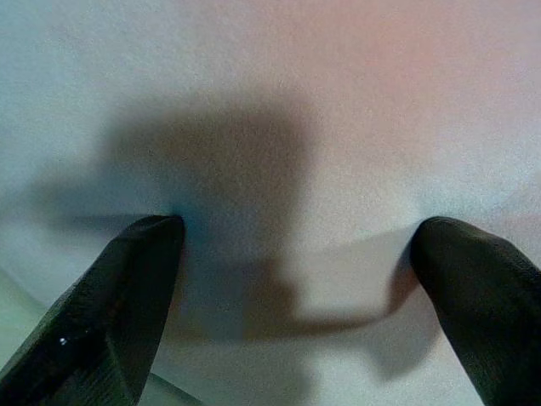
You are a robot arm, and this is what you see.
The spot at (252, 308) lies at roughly 0.107m from the camera.
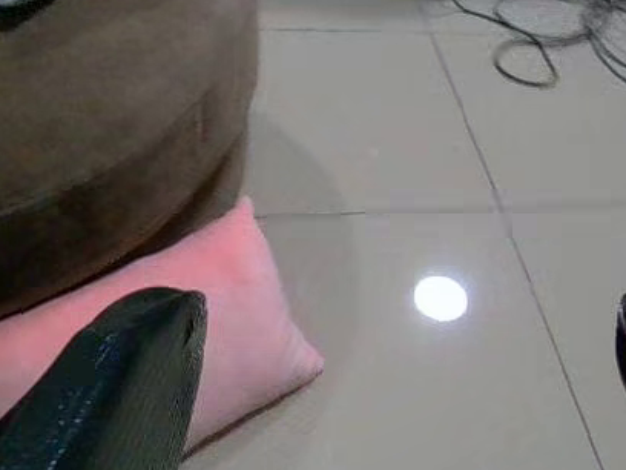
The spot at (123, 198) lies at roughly 0.684m from the camera.
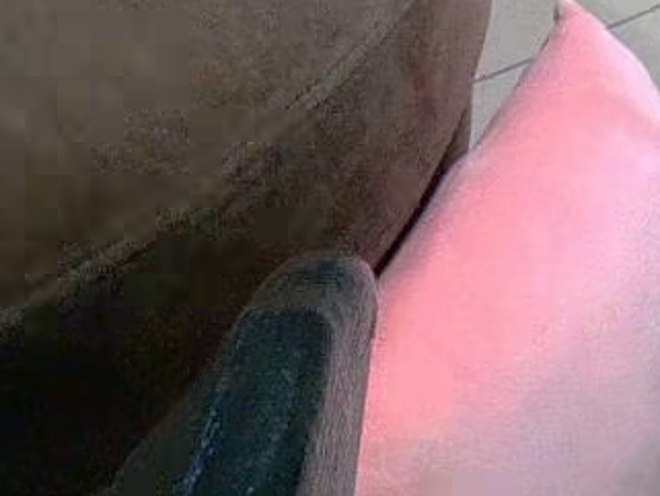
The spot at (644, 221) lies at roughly 0.476m from the camera.
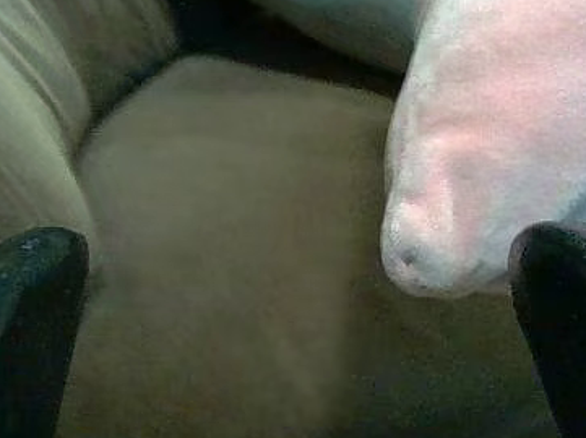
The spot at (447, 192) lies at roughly 0.134m from the camera.
